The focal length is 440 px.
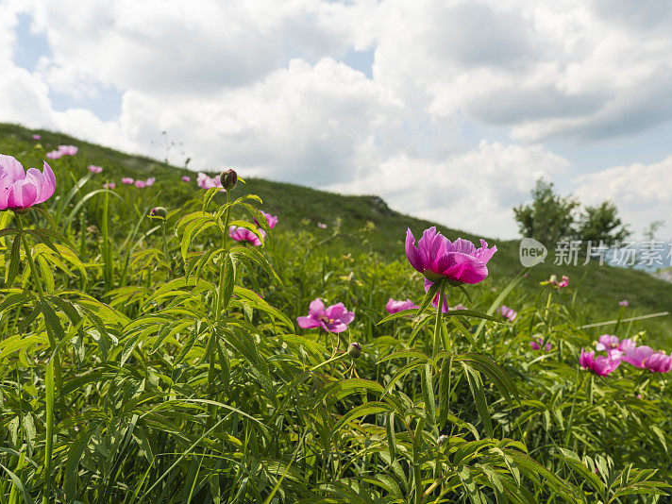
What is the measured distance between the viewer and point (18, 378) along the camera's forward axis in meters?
1.40

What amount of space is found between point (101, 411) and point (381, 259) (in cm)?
473

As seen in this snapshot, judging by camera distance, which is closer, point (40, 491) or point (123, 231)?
point (40, 491)

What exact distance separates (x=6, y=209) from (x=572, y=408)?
6.17 feet

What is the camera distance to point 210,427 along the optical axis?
126 centimetres

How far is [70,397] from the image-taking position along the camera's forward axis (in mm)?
1526

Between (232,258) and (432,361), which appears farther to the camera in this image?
(232,258)

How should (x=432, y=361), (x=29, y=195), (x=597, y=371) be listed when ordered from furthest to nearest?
(x=597, y=371), (x=29, y=195), (x=432, y=361)

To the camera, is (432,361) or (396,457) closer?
(432,361)

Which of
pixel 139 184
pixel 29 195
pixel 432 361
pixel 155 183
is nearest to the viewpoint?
pixel 432 361

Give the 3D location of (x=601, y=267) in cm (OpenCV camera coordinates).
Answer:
(904, 53, 1478)

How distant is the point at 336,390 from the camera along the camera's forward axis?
1091mm

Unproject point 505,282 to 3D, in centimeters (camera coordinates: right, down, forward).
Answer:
(189, 34, 488)

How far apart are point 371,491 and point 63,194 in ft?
10.5

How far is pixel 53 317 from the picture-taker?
3.30ft

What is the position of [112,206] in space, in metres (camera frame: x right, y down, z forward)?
(-1.85, -0.38, 3.75)

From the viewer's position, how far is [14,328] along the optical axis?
75.1 inches

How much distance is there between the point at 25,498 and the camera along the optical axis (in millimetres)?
1017

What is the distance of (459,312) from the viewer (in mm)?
974

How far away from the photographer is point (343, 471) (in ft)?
4.62

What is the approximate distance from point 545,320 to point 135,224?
2551 millimetres

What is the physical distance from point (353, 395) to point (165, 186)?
139 inches

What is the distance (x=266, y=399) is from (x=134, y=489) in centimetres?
43
